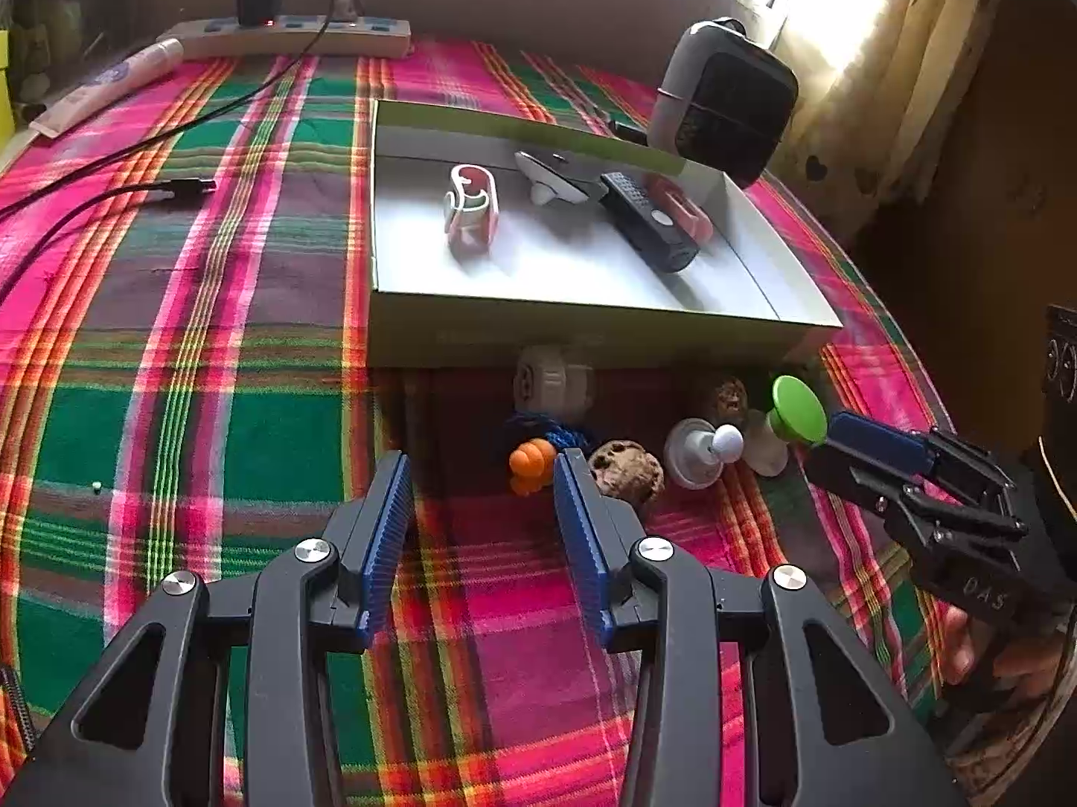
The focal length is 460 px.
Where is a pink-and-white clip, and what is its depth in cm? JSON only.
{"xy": [473, 209], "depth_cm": 19.6}
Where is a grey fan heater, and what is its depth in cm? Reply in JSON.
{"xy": [728, 101], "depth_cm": 28.2}
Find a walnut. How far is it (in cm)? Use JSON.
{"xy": [627, 469], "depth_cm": 12.3}
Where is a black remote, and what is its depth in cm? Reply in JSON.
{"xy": [650, 224], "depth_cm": 22.1}
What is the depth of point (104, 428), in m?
0.111
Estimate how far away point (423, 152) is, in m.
0.240
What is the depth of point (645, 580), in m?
0.072
